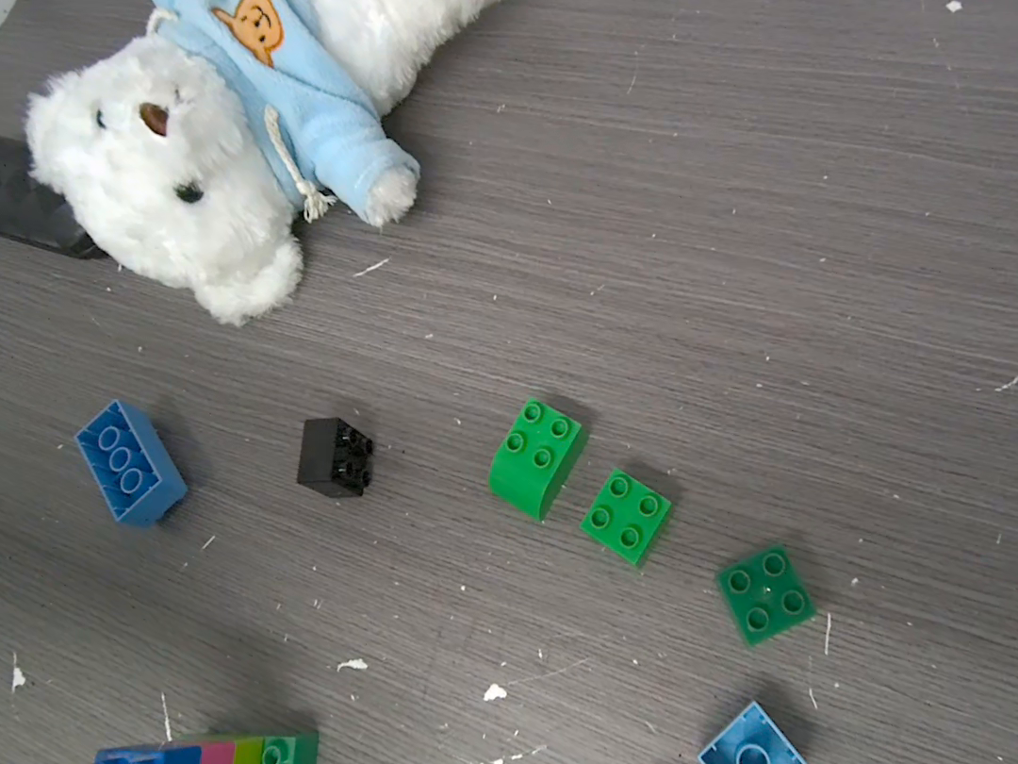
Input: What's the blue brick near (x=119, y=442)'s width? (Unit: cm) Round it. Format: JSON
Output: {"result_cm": 4}
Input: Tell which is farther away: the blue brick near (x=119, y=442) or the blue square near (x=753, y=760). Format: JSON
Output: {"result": "blue brick"}
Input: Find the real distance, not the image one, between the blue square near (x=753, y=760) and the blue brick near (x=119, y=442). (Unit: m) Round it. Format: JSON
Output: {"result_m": 0.36}
